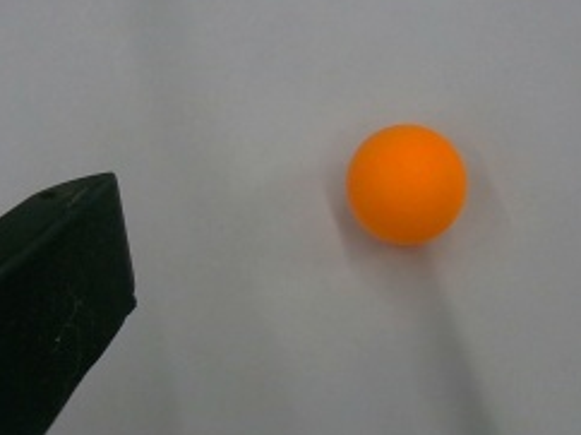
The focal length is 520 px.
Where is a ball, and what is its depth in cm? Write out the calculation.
Pixel: (406, 186)
Edges: (406, 123), (406, 246)
Size in the image = 246 - 123 = 123 px
True size ≈ 3.9 cm
Distance from the camera = focal length × true size / size in the image = 520 × 3.9 / 123 = 16.5 cm
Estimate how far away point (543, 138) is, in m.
0.201
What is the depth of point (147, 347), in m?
0.177
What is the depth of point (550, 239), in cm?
18.7
